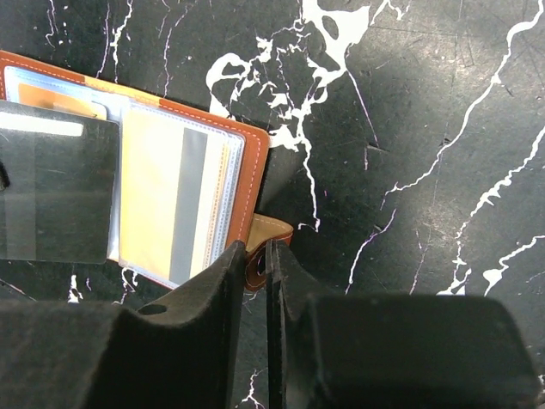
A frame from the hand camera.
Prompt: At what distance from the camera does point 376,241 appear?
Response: 15.7 cm

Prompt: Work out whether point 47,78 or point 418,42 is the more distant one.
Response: point 47,78

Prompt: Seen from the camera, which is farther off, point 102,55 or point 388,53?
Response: point 102,55

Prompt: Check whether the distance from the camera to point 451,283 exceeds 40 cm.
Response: no

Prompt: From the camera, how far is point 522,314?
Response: 14.9 cm

